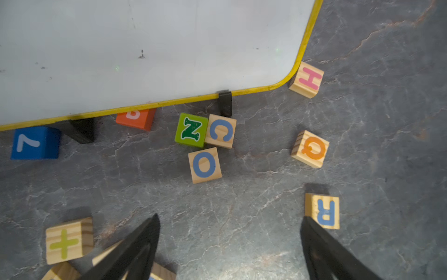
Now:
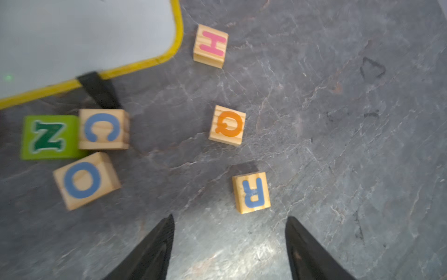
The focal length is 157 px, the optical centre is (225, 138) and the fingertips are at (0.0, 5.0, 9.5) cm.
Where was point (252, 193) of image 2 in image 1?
[324, 212]
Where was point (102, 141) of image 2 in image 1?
[220, 140]
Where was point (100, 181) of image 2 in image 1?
[214, 168]
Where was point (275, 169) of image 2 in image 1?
[345, 197]
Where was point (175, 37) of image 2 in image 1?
[288, 74]
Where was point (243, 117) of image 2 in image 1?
[327, 145]
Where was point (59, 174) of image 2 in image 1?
[191, 156]
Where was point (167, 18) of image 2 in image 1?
[289, 61]
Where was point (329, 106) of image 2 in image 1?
[409, 151]
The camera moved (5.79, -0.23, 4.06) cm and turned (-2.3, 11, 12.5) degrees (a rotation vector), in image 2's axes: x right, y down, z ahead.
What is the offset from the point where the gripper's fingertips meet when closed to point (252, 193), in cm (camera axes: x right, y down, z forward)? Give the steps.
In image 1: (324, 212)
Lens distortion: small
Without the rotation = (324, 212) rotated by (2.3, -11, -12.5) degrees = (296, 180)
Disparity in x = 296 - 252 = 44 px
Pixels from centre = 296 - 225 = 71 px
Depth = (focal length · move right - pixels from centre · move ahead) / disparity = (157 · 5.79 - 71 · 4.06) / 44 = (909.03 - 288.26) / 44 = 620.77 / 44 = 14.1 cm
Right of the camera ≈ 2.5 cm
Down from the camera ≈ 4.7 cm
Offset = (right, down, depth) - fingertips = (2.5, 4.7, 14.1) - (0.0, 5.0, 9.5) = (2.5, -0.3, 4.6) cm
Between the fingers? no
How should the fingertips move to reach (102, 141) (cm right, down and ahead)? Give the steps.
In image 1: (220, 140)
Lens distortion: small
Without the rotation = (220, 140) rotated by (2.3, -11, -12.5) degrees = (189, 138)
Disparity in x = 189 - 102 = 87 px
Pixels from centre = 189 - 225 = -36 px
Depth = (focal length · move right - pixels from centre · move ahead) / disparity = (157 · 5.79 - (-36) · 4.06) / 87 = (909.03 - (-146.16)) / 87 = 1055.19 / 87 = 12.1 cm
Right of the camera = (x - centre x) · depth / focal length = (102 - 225) · 12.1 / 157 = -9.5 cm
Down from the camera = (y - centre y) · depth / focal length = (141 - 138) · 12.1 / 157 = 0.2 cm
Offset = (right, down, depth) - fingertips = (-9.5, 0.2, 12.1) - (0.0, 5.0, 9.5) = (-9.5, -4.8, 2.6) cm
Between the fingers? no
